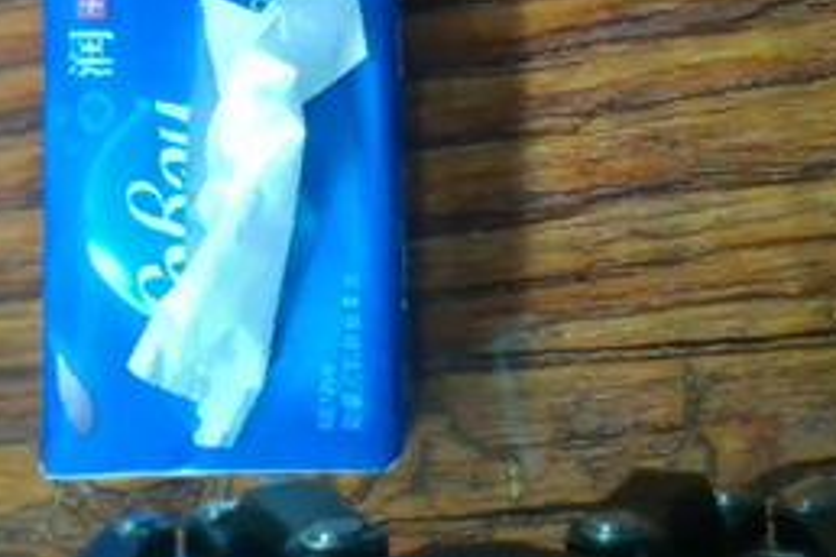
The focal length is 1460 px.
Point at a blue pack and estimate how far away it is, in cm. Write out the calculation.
Location: (221, 276)
Endpoints: (46, 212), (403, 212)
Span in the image = 403 − 46 = 357 px
Physical span ≈ 9.3 cm
Distance from the camera = focal length × physical span / span in the image = 1460 × 9.3 / 357 = 38.0 cm
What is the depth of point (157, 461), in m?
0.39
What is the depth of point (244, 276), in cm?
37.4
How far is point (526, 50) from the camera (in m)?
0.42
